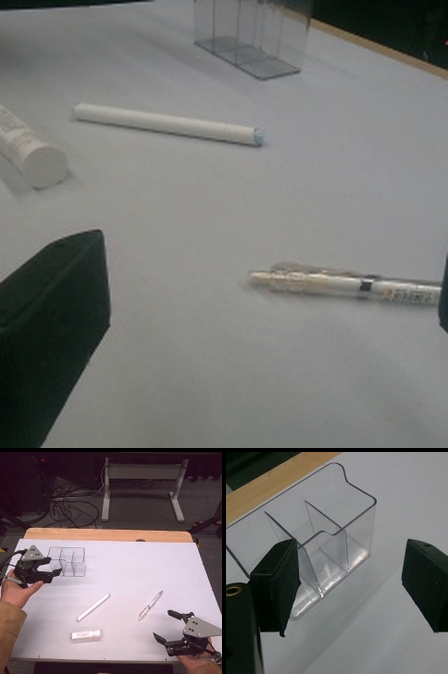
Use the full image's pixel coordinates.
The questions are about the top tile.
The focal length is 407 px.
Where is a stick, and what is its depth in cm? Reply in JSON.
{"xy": [168, 122], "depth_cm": 30.0}
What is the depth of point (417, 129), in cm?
35.2
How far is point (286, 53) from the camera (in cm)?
41.7
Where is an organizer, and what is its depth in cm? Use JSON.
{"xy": [253, 32], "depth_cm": 39.9}
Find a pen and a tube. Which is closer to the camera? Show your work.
Pen: at (344, 282), depth ≈ 19.8 cm
Tube: at (21, 144), depth ≈ 23.5 cm
Compare the depths: 19.8 < 23.5
Closer: pen
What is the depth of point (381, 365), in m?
0.173
